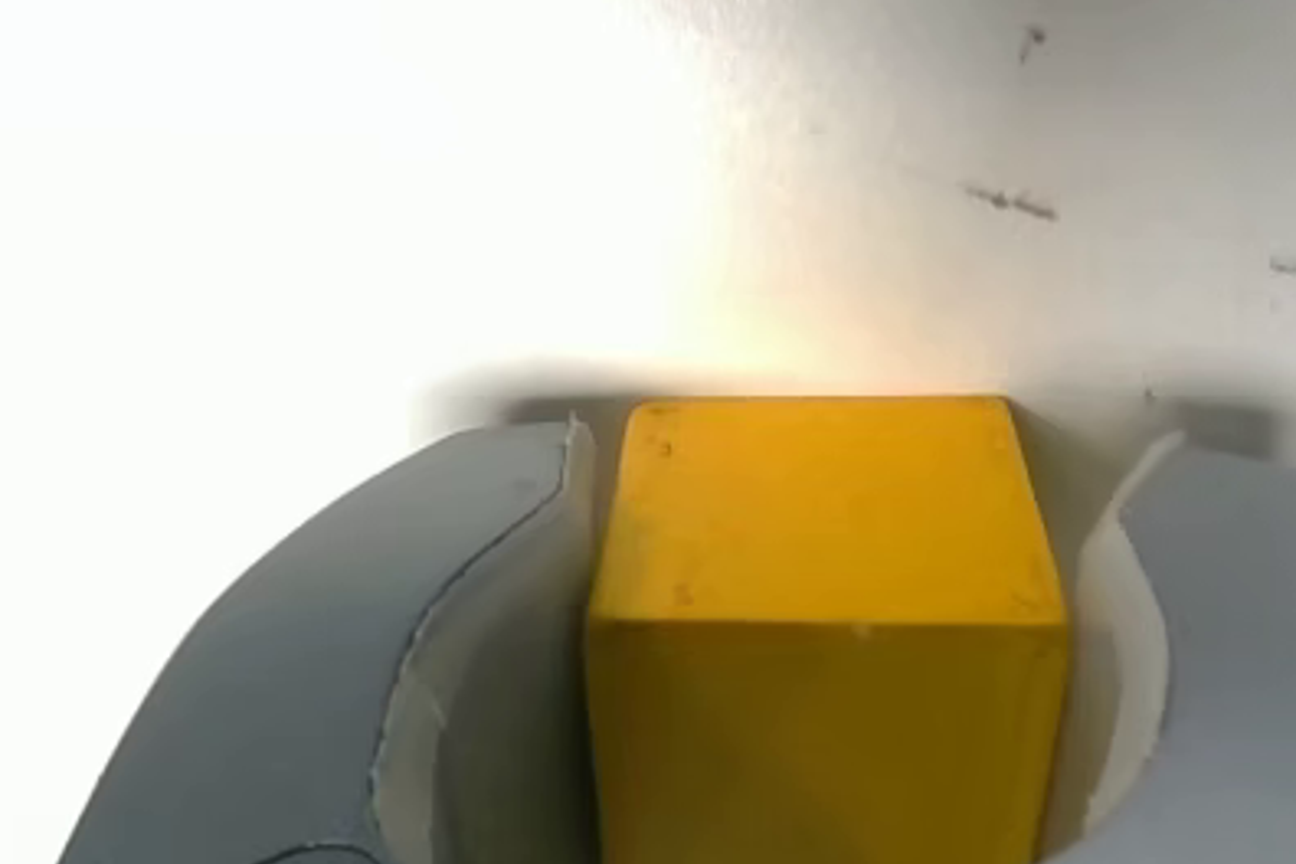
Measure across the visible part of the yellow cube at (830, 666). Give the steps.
Physical span ~ 4.0 cm
Edge pixels: (587, 666), (1068, 666)
Apparent span = 1068 - 587 = 481 px
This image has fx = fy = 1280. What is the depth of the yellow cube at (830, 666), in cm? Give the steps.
Depth = focal length * physical span / apparent span = 1280 * 4.0 / 481 = 10.6 cm
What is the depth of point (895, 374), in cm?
13.4
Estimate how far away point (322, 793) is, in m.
0.079
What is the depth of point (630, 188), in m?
0.128
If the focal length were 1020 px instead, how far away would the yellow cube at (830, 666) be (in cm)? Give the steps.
Depth = focal length * physical span / apparent span = 1020 * 4.0 / 481 = 8.5 cm
